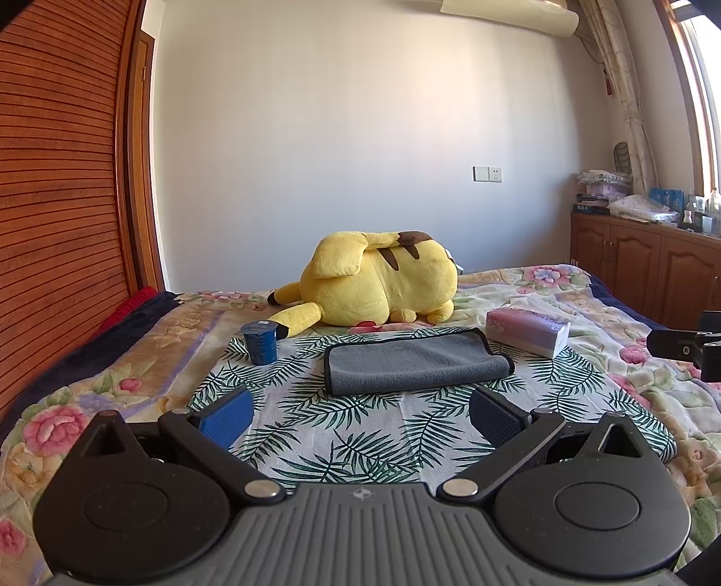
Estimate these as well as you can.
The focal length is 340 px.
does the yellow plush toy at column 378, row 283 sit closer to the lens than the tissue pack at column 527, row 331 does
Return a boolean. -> False
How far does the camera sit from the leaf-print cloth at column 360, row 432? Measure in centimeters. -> Close to 38.6 centimeters.
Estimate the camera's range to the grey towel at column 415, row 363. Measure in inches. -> The grey towel at column 415, row 363 sits about 21.0 inches away.
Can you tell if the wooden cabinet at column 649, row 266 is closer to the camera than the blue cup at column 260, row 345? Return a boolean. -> False
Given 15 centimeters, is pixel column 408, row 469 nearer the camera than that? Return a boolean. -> False
